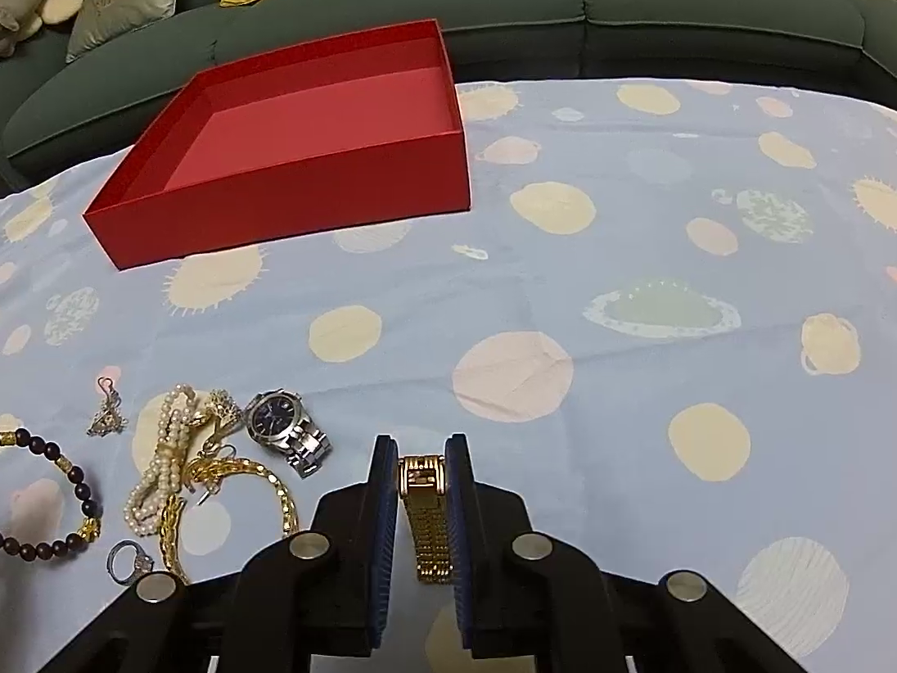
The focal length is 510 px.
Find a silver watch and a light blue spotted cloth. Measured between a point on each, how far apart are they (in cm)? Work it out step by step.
Silver watch: at (280, 423), depth ≈ 18.6 cm
Light blue spotted cloth: at (744, 335), depth ≈ 19.3 cm
Difference in the image plane ≈ 20.2 cm
Depth difference = 19.3 - 18.6 = 0.7 cm
Distance = sqrt(difference in the image plane^2 + depth difference^2) = sqrt(20.2^2 + 0.7^2) = 20.2 cm
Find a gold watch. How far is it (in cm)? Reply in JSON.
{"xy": [421, 486], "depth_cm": 12.0}
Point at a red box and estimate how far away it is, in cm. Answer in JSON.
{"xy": [339, 132], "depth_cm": 37.2}
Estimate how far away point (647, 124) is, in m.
0.319
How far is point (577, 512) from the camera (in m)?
0.159
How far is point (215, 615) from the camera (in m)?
0.065
